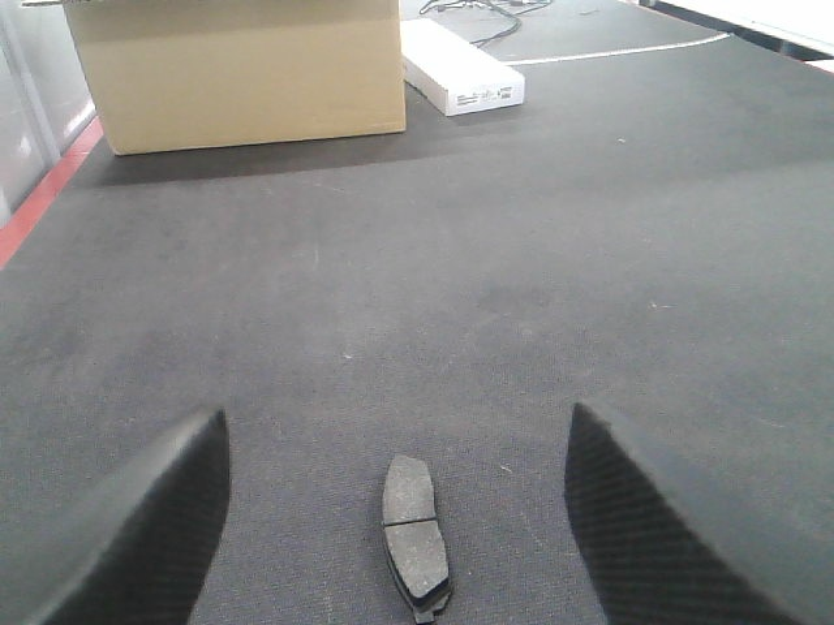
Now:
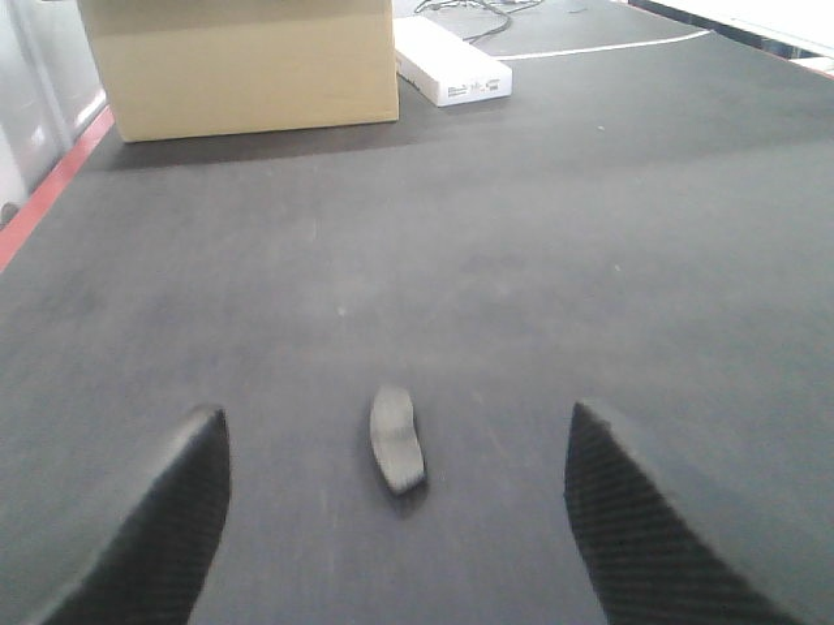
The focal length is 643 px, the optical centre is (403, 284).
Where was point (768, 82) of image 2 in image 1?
[797, 91]
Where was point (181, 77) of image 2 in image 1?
[174, 86]
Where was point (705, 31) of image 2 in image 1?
[723, 35]
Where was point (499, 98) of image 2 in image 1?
[511, 107]
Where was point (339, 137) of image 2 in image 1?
[342, 150]
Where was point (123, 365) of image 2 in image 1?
[102, 422]
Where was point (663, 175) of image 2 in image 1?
[695, 195]
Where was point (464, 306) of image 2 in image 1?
[485, 351]
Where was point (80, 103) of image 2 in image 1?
[69, 111]
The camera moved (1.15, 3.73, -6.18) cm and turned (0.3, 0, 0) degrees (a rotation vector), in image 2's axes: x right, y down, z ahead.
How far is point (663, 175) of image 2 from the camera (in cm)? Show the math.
Same point in image 1: (695, 195)
Lens distortion: small
With the camera's turn undone = (695, 195) rotated by (-0.3, 0, 0) degrees = (695, 198)
Disparity in x = 695 - 663 = 32 px
Pixels from centre = 695 - 403 = 292 px
Depth = (focal length * move right - pixels from centre * move ahead) / disparity = (643 * 1.15 - 292 * (-6.18)) / 32 = (739.45 - (-1804.56)) / 32 = 2544.01 / 32 = 79.5 cm
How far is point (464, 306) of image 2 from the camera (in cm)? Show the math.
Same point in image 1: (485, 351)
Lens distortion: small
With the camera's turn undone = (485, 351) rotated by (-0.3, 0, 0) degrees = (485, 354)
Disparity in y = 354 - 306 = 48 px
Pixels from centre = 354 - 284 = 70 px
Depth = (focal length * move down - pixels from centre * move ahead) / disparity = (643 * 3.73 - 70 * (-6.18)) / 48 = (2398.39 - (-432.6)) / 48 = 2830.99 / 48 = 59.0 cm
